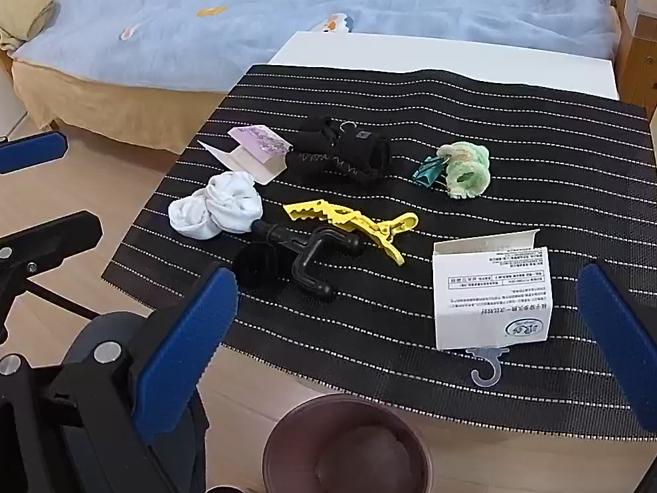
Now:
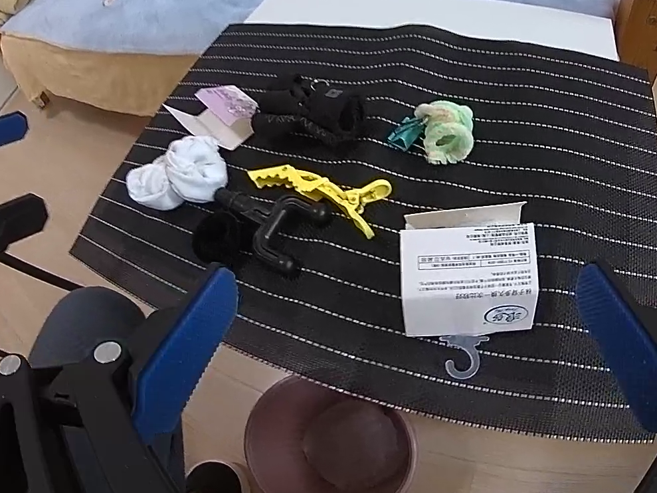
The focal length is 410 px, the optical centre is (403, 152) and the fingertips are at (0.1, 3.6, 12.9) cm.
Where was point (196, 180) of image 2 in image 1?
[235, 212]
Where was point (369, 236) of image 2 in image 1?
[400, 263]
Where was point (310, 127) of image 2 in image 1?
[342, 166]
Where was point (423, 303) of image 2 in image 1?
[453, 318]
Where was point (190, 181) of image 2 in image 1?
[229, 213]
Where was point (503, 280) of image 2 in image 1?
[522, 296]
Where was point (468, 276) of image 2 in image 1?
[491, 293]
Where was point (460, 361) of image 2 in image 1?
[483, 371]
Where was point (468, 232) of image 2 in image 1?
[490, 256]
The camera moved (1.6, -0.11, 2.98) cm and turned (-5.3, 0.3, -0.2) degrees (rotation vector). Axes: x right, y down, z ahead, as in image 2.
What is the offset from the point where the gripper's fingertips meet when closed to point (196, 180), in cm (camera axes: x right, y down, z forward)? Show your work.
Same point in image 1: (235, 212)
Lens distortion: too large to triangulate
Depth ≈ 25.2 cm
Right of the camera ≈ -14.0 cm
Down from the camera ≈ 1.9 cm
From the fingertips = (right, down, depth) - fingertips = (-14.0, 1.9, 25.2) - (0.1, 3.6, 12.9) = (-14.1, -1.7, 12.3) cm
Between the fingers? no
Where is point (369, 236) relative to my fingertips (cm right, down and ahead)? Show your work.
Same point in image 1: (400, 263)
Lens distortion: small
Without the rotation = (400, 263) rotated by (5.3, -0.3, 0.2) degrees = (398, 223)
Disparity in x = 398 - 369 = 29 px
Pixels from centre = 398 - 403 = -5 px
Depth = (focal length · move right - pixels from centre · move ahead) / disparity = (410 · 1.6 - (-5) · 2.98) / 29 = (656 - (-14.9)) / 29 = 670.9 / 29 = 23.1 cm
Right of the camera = (x - centre x) · depth / focal length = (369 - 403) · 23.1 / 410 = -1.9 cm
Down from the camera = (y - centre y) · depth / focal length = (236 - 152) · 23.1 / 410 = 4.7 cm
From the fingertips = (right, down, depth) - fingertips = (-1.9, 4.7, 23.1) - (0.1, 3.6, 12.9) = (-2.0, 1.1, 10.2) cm
Between the fingers? no
